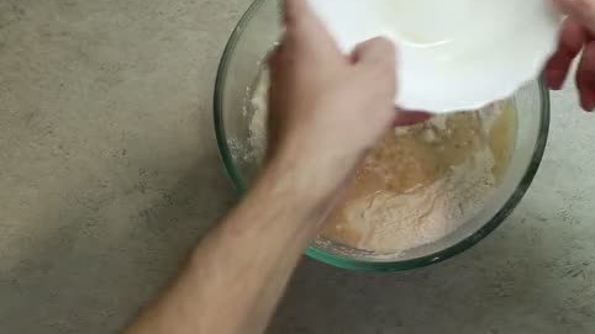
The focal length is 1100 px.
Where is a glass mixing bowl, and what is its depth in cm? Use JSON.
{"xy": [248, 163], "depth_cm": 83.8}
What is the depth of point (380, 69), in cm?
66.2
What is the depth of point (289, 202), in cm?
64.7
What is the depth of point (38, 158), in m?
0.87
